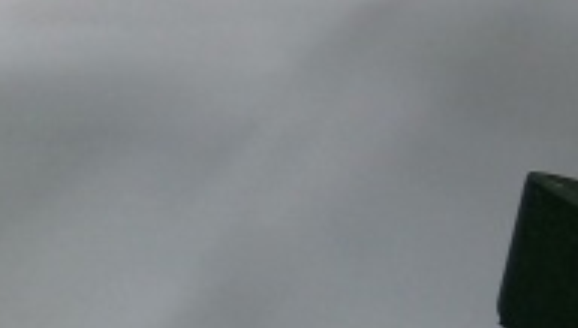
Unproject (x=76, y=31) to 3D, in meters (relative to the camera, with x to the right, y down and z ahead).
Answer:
(-0.077, -0.048, 0.230)

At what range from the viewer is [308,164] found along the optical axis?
215 mm

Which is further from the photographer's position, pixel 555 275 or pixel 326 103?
pixel 326 103

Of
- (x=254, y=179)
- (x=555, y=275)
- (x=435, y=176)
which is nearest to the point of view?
(x=555, y=275)

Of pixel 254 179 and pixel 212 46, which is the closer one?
pixel 254 179

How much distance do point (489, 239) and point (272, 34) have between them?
0.351ft

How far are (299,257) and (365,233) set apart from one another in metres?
0.024

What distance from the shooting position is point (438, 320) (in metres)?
0.189

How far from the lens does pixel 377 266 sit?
0.196 meters

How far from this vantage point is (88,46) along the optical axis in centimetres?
22.6

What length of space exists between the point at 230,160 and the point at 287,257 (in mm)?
38

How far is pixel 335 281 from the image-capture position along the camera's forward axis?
0.188 meters

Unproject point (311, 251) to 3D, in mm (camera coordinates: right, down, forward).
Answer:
(6, 26, 193)

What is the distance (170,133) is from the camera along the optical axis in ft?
0.686

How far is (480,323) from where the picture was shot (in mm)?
193

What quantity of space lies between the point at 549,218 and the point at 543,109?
7.20 inches

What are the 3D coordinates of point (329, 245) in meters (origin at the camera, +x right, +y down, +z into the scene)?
(0.011, 0.024, 0.196)

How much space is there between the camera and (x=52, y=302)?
6.26 inches

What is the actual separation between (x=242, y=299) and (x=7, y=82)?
107 mm

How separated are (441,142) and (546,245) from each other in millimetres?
147

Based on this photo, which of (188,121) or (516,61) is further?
(516,61)

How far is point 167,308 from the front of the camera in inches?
6.60

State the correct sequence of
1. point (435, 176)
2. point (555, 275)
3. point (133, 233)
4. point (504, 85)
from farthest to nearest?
point (504, 85)
point (435, 176)
point (133, 233)
point (555, 275)
